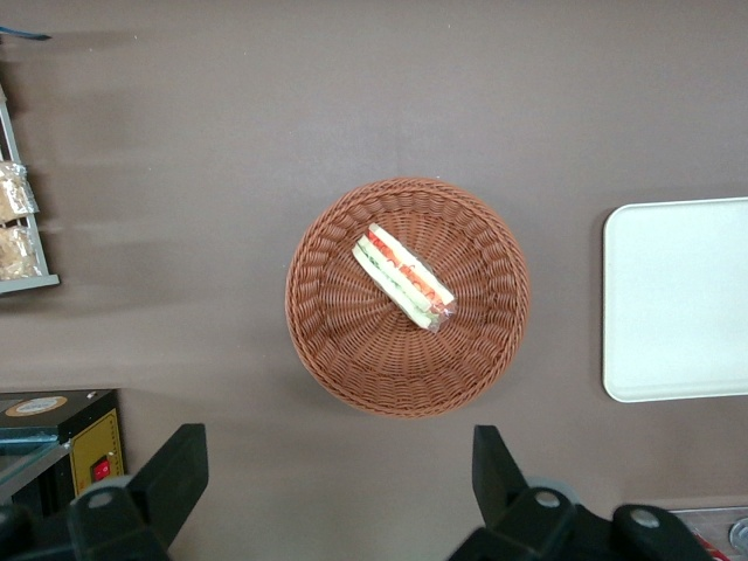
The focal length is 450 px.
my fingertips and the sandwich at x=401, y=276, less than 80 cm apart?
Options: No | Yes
Yes
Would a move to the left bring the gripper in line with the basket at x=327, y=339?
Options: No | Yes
Yes
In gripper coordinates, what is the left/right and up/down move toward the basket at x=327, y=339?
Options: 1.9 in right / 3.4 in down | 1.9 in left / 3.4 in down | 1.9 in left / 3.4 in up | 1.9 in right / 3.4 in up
1.9 in left / 3.4 in down
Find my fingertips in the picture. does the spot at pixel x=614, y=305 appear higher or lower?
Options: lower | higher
higher
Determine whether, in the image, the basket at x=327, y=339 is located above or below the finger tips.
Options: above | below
above
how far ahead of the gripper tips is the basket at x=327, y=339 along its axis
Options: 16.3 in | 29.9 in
16.3 in
